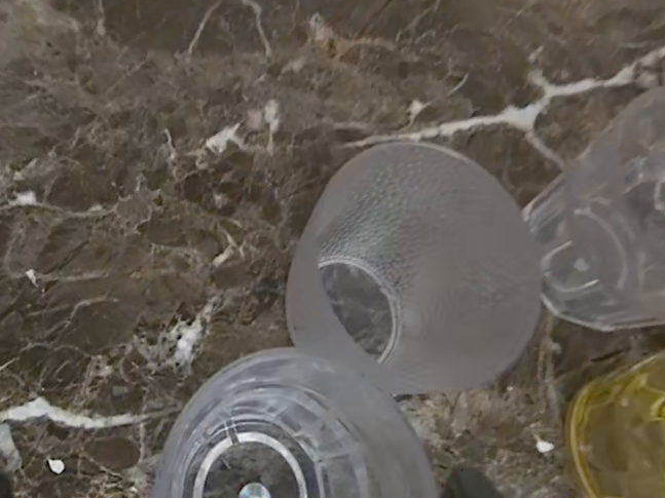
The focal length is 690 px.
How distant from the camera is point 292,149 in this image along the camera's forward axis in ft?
1.12

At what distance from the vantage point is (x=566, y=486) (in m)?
0.34

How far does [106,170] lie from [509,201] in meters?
0.18

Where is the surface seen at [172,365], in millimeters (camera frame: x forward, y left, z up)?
(300, 70, -44)

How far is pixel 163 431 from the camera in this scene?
0.29m

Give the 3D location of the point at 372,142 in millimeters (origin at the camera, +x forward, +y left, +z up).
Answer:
(355, -18, 53)

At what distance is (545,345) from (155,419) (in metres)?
0.18

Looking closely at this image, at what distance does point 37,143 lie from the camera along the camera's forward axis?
1.006ft

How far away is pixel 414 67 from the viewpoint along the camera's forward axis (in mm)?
375

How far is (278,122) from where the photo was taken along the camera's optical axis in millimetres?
343

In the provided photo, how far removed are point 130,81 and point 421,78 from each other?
0.15 meters

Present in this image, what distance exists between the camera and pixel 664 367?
285mm

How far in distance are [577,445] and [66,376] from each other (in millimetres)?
220

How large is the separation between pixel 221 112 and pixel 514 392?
18.1 cm

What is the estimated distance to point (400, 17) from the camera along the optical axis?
381 mm

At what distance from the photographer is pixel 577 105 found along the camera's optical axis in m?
0.40

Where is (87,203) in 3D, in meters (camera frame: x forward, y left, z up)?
(0.307, 0.113, 0.020)

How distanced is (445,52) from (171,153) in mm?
162
